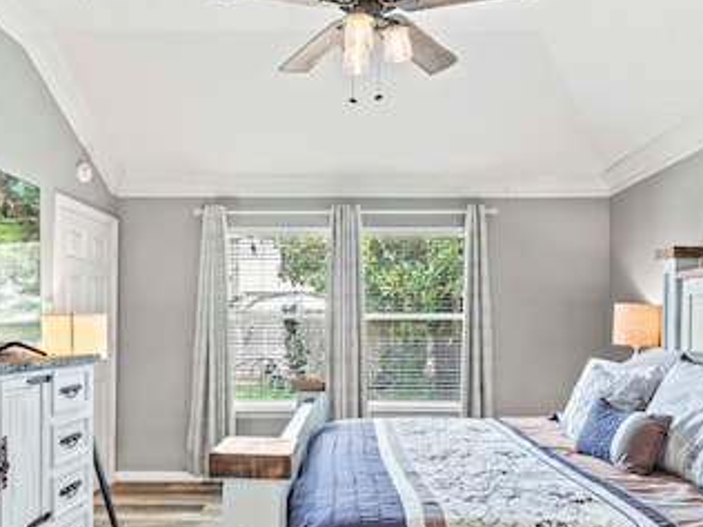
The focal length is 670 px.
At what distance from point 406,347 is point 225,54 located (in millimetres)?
2461

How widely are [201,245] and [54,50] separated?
1.63 metres

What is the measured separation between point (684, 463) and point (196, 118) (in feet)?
11.9

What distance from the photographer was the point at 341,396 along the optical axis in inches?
192

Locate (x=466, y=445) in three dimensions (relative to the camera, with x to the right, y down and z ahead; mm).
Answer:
(464, 747, 2649)

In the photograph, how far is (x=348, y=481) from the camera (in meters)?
1.94

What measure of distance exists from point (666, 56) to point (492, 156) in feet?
5.16

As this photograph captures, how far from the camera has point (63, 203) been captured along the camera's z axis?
4.22 meters

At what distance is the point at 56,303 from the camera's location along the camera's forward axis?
13.4 ft

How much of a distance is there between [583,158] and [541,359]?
4.86ft

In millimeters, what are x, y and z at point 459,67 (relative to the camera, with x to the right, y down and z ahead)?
(648, -1154, 4209)

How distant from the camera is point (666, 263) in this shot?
12.4ft

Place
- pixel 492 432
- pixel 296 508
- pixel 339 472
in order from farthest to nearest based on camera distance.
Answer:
pixel 492 432
pixel 339 472
pixel 296 508

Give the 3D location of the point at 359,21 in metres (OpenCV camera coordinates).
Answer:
(0.02, -0.80, 2.35)

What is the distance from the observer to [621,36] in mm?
3558

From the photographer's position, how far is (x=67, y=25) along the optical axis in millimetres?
3853

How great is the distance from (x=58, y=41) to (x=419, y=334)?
311 centimetres

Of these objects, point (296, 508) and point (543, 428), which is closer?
point (296, 508)

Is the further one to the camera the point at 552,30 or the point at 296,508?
the point at 552,30

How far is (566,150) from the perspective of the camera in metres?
4.86

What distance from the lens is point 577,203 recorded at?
16.8 ft

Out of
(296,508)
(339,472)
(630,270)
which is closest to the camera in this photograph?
(296,508)

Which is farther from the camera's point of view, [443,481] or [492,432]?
[492,432]
